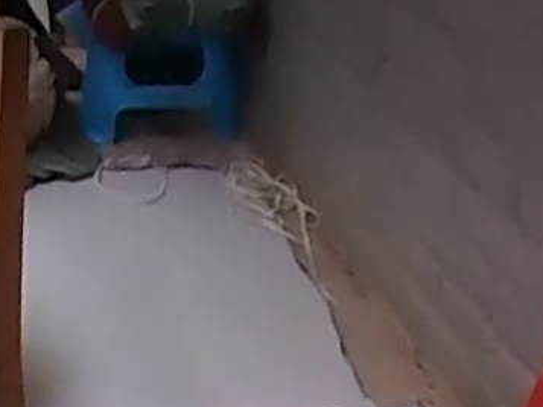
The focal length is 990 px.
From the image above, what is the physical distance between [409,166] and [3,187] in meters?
0.51

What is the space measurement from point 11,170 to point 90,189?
0.75m

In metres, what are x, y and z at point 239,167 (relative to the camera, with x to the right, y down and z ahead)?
(-0.064, -0.071, 1.974)

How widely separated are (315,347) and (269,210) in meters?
0.47

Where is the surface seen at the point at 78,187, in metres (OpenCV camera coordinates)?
(-0.355, -0.029, 1.804)

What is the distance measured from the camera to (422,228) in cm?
119.1

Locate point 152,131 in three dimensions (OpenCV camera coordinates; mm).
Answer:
(-253, -154, 2096)

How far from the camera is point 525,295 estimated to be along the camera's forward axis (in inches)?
43.15

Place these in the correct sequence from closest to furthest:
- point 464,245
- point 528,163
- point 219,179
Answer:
point 528,163 → point 464,245 → point 219,179

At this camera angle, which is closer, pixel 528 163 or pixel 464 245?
pixel 528 163

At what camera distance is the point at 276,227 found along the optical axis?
1743mm

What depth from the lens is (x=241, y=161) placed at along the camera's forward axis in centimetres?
201.9

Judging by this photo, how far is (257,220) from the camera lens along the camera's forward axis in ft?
5.75

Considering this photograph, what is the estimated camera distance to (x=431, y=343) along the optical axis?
4.260 ft

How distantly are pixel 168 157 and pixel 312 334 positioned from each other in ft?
2.65

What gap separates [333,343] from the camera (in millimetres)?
1381

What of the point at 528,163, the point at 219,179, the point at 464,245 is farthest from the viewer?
the point at 219,179

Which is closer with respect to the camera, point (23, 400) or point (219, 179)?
point (23, 400)

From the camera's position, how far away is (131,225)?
1.66 metres

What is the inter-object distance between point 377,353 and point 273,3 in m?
0.89

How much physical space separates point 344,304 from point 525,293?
405 millimetres

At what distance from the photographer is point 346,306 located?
1.45 meters
